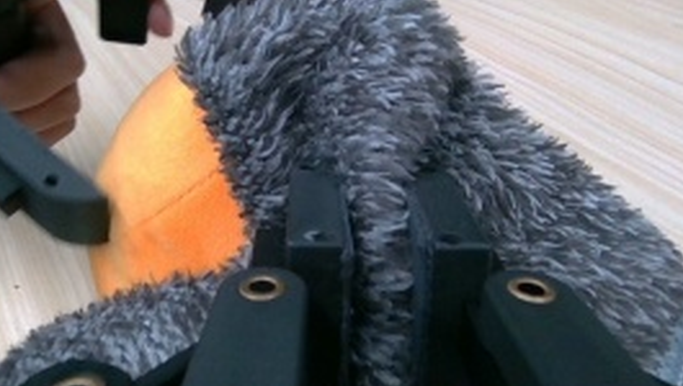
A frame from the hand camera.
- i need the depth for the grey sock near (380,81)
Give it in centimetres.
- It's about 10.2cm away.
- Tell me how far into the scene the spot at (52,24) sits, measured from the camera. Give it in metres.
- Close to 0.216m.
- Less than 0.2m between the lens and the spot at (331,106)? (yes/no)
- yes
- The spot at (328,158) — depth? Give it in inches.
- It's about 3.7in away.
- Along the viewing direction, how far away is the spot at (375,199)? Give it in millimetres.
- Looks like 88mm.
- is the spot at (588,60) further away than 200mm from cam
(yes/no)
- yes
